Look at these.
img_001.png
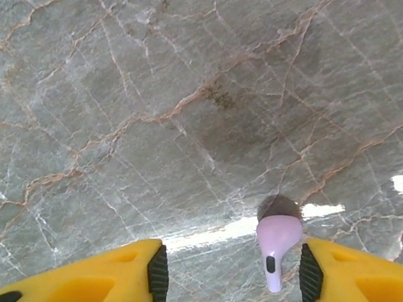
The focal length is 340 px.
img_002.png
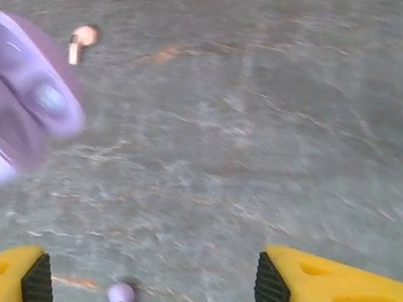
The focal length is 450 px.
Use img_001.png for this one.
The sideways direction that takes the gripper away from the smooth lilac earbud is left.
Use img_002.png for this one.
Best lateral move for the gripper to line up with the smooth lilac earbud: left.
